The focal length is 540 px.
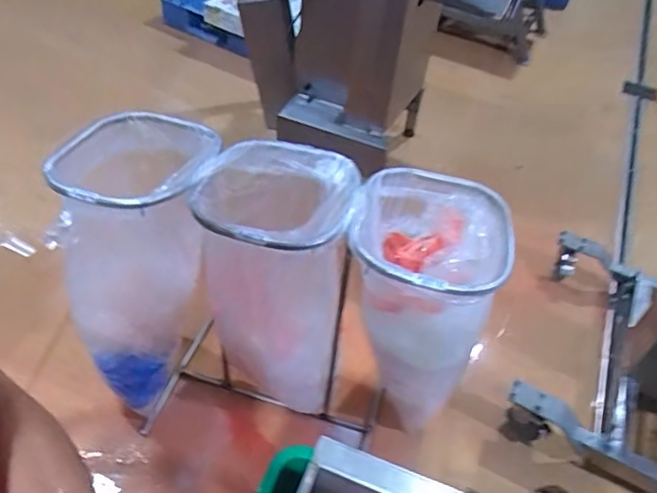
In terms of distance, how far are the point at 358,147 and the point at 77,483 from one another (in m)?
2.619

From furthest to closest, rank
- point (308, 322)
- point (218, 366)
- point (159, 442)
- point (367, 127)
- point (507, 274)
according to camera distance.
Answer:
point (367, 127) > point (218, 366) > point (159, 442) > point (308, 322) > point (507, 274)

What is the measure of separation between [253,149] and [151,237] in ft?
1.040

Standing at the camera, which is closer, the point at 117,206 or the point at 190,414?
the point at 117,206

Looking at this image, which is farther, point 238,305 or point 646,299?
point 646,299

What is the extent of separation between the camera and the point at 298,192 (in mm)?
1285

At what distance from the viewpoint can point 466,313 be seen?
3.384 ft

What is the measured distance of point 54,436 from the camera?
36.5cm

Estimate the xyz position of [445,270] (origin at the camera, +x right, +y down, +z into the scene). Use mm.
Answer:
(230, 48, 1051)

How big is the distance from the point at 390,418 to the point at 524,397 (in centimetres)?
40.5

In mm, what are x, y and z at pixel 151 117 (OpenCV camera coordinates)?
(-428, -311, 1291)

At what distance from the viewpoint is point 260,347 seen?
1.352 meters

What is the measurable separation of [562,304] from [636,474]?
0.744 m

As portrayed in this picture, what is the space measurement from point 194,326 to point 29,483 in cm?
147.2

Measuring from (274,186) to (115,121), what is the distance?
16.33 inches

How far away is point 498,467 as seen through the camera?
160.9cm

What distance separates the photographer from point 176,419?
5.272ft

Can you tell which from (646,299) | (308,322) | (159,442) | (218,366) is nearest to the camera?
(308,322)

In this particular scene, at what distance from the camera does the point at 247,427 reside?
1605 mm

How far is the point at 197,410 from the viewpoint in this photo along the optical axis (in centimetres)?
163.6

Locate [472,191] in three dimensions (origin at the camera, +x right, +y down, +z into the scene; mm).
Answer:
(338, -129, 1259)

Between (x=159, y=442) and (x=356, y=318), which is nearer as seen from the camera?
(x=159, y=442)

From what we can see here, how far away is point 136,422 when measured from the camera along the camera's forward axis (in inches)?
59.99
